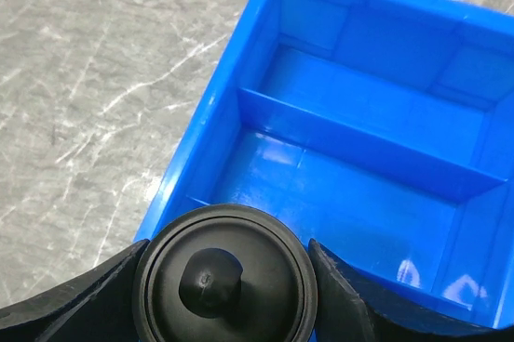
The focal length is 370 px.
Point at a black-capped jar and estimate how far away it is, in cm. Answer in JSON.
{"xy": [224, 296], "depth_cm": 10.3}
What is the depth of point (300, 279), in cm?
11.8
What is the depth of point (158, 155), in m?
0.31
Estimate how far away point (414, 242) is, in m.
0.27
